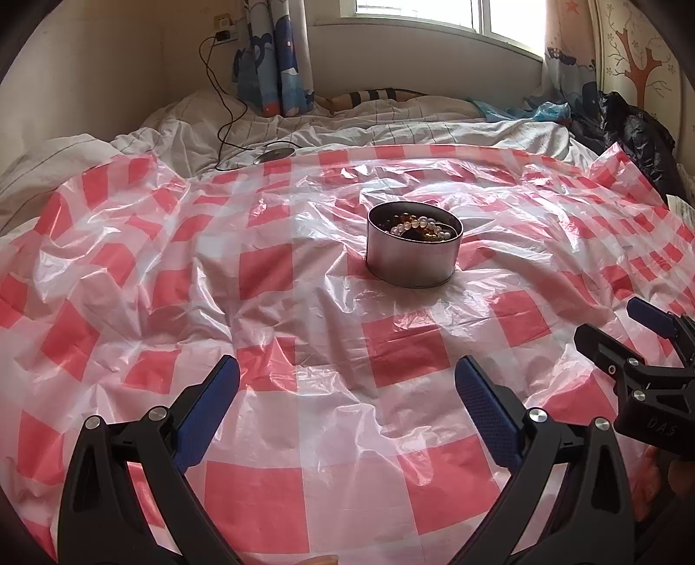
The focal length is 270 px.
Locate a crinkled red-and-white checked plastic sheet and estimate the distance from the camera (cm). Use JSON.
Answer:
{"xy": [269, 478], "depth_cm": 11.9}

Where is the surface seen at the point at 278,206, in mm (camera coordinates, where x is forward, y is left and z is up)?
(349, 91, 104)

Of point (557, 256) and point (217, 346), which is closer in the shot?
point (217, 346)

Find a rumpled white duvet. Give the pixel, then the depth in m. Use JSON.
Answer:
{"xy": [183, 131], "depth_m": 0.515}

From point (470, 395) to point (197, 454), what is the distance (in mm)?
103

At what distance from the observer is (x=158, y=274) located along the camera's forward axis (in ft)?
0.850

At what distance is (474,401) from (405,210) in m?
0.244

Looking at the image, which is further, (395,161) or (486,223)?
(395,161)

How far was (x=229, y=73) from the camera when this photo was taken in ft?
2.354

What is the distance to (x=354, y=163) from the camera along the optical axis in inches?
18.46

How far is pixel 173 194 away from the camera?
40.4cm

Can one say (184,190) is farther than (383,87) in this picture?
No

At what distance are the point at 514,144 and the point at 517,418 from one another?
821mm

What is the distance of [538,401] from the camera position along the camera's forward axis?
14.6 centimetres

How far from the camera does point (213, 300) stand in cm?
24.3

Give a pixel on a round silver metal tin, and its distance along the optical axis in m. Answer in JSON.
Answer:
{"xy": [413, 248], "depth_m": 0.228}

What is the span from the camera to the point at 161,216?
34.7cm

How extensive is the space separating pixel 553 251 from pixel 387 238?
0.674 feet

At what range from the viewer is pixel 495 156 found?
475 mm

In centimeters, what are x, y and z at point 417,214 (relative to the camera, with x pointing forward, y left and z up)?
(29.6, -8.4, 8.0)
